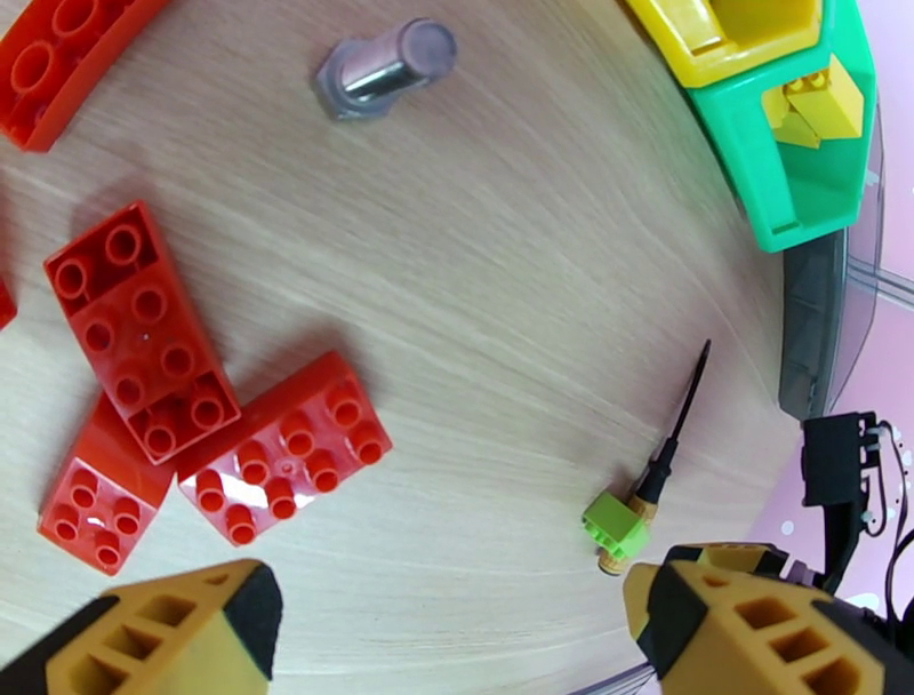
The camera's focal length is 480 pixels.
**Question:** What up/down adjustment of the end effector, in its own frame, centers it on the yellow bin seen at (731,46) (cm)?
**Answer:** Up 13.0 cm.

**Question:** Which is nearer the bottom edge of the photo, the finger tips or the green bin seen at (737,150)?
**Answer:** The finger tips.

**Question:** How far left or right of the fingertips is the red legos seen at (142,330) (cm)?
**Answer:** Left 8.0 cm.

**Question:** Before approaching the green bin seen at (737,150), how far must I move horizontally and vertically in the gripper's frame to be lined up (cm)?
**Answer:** Right 12.1 cm, up 8.7 cm.

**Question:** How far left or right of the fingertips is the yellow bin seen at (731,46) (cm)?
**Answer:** Right 10.1 cm.

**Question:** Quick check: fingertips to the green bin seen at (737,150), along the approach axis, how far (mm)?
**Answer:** Around 135 mm.

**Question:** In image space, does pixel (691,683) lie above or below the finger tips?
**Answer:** Below.

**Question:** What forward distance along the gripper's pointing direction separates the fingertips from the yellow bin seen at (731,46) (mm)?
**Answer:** Around 110 mm.

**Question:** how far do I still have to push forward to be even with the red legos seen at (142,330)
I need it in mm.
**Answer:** Around 31 mm.

